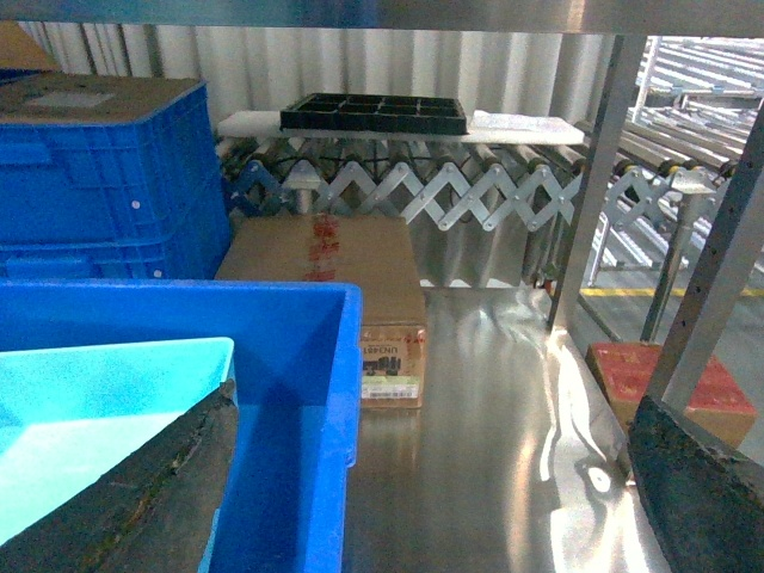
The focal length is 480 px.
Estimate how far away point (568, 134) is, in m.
1.316
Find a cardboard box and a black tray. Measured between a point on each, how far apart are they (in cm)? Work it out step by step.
Cardboard box: pixel (364, 251), depth ≈ 100.5 cm
Black tray: pixel (343, 112), depth ≈ 125.7 cm
Difference in the image plane ≈ 39.6 cm
Depth difference = 125.7 − 100.5 = 25.2 cm
Distance = √(difference in the image plane² + depth difference²) = √(39.6² + 25.2²) = 46.9 cm
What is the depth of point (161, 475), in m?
0.073
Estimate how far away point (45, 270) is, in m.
0.672
